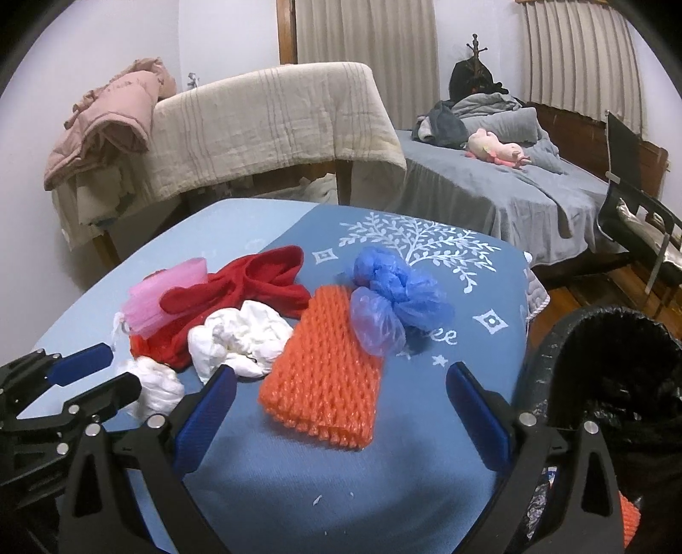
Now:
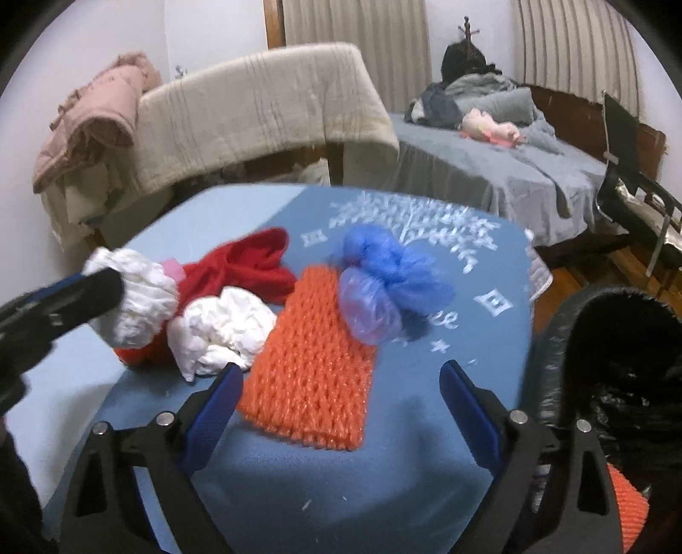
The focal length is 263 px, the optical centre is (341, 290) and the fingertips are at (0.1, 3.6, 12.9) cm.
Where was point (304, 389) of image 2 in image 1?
[320, 388]
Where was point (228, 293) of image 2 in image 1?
[248, 306]
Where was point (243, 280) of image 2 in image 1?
[260, 294]
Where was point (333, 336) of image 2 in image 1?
[345, 346]
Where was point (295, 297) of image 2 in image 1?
[310, 312]
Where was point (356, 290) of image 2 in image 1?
[366, 307]
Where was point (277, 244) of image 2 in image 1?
[293, 262]
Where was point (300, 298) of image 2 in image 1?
[314, 313]
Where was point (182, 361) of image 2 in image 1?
[202, 366]
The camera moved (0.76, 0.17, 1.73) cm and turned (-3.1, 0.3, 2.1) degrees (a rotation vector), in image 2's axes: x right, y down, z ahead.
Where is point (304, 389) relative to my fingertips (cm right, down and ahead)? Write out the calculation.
Same point in image 1: (320, 388)
Lens distortion: small
Without the rotation = (320, 388) rotated by (3.1, -0.3, -2.1) degrees = (322, 373)
Parallax in x = 322 - 304 = 18 px
Pixels from centre = 322 - 341 = -19 px
Depth = (focal length * move right - pixels from centre * move ahead) / parallax = (263 * 0.76 - (-19) * 1.73) / 18 = (199.88 - (-32.87)) / 18 = 232.75 / 18 = 12.9 cm
Right of the camera ≈ -1.9 cm
Down from the camera ≈ 5.2 cm
From the fingertips = (right, down, depth) - fingertips = (-1.9, 5.2, 12.9) - (0.1, 3.6, 12.9) = (-2.0, 1.6, 0.0) cm
Is that point where the fingertips would close? maybe
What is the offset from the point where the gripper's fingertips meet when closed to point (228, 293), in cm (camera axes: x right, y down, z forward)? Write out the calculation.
Same point in image 1: (248, 306)
Lens distortion: too large to triangulate
Estimated depth ≈ 16.4 cm
Right of the camera ≈ -7.5 cm
Down from the camera ≈ 0.2 cm
From the fingertips = (right, down, depth) - fingertips = (-7.5, 0.2, 16.4) - (0.1, 3.6, 12.9) = (-7.6, -3.4, 3.5) cm
Is that point where the fingertips would close? no
